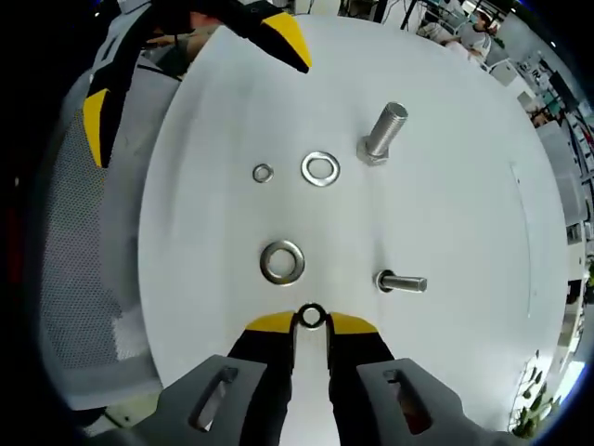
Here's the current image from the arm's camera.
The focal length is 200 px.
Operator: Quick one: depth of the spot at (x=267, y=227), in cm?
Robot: 16.0 cm or so.
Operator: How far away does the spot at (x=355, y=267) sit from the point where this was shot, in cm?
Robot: Around 15.5 cm.
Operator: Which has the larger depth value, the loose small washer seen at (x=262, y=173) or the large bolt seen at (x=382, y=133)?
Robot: The loose small washer is the farther one.
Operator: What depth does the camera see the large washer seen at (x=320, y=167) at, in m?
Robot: It's roughly 0.171 m from the lens.
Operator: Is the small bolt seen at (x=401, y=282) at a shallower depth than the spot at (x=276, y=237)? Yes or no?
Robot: yes
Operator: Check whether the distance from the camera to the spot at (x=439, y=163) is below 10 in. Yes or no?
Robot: yes
